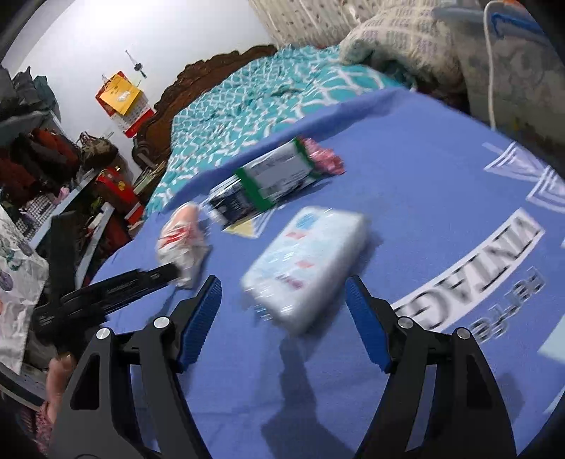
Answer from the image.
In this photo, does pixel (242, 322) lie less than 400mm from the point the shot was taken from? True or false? True.
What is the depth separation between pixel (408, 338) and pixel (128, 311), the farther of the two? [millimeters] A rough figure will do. I'd say 224mm.
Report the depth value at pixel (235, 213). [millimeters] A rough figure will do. 285mm.
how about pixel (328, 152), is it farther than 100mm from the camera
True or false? True.
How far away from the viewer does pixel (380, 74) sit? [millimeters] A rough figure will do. That's 458mm.
